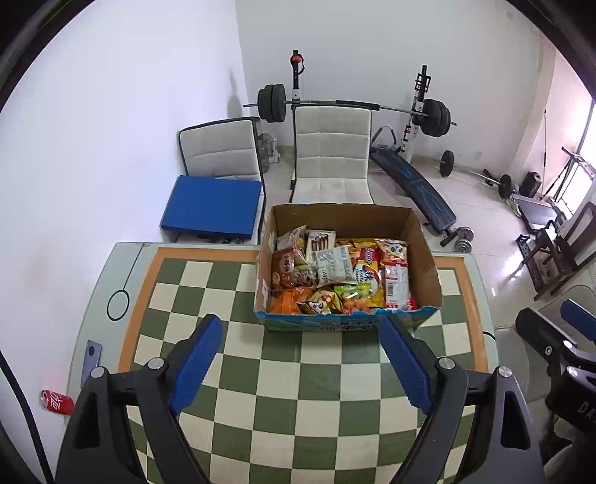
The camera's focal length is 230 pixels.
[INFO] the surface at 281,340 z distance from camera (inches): 16.9
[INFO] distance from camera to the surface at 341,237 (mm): 579
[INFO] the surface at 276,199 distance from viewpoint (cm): 166.2
